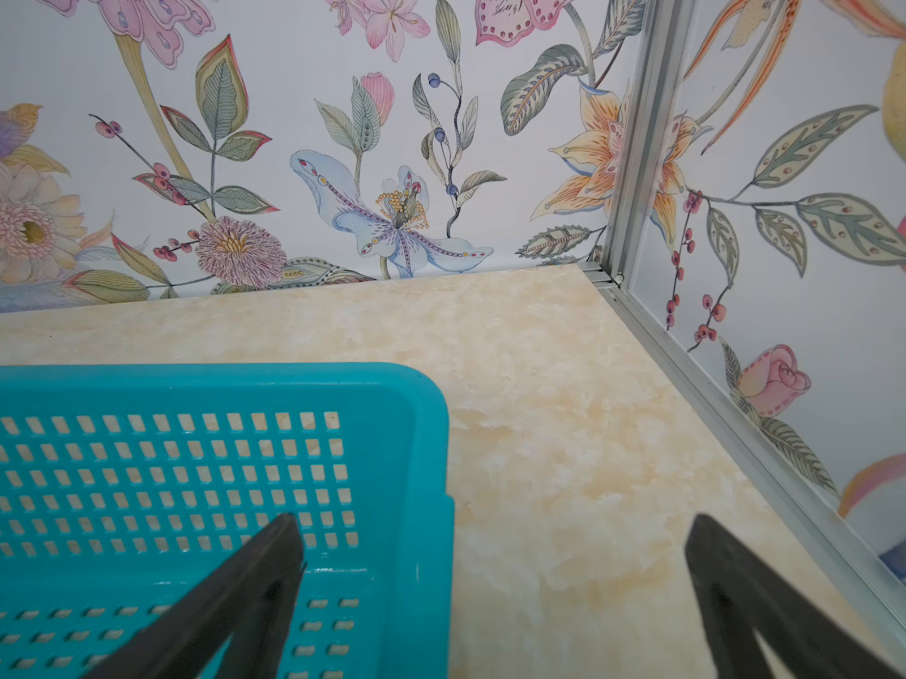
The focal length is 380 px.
[INFO] lateral correction for the teal basket at (205, 383): left
